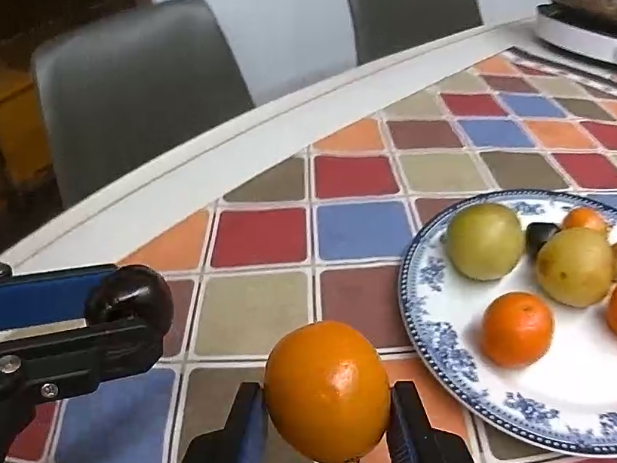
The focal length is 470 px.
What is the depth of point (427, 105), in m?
0.49
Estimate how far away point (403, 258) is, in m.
0.31
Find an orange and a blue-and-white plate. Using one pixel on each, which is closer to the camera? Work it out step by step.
Orange: at (325, 375), depth ≈ 10.6 cm
Blue-and-white plate: at (597, 396), depth ≈ 21.2 cm
Depths: 10.6 < 21.2
Answer: orange
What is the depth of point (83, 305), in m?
0.14
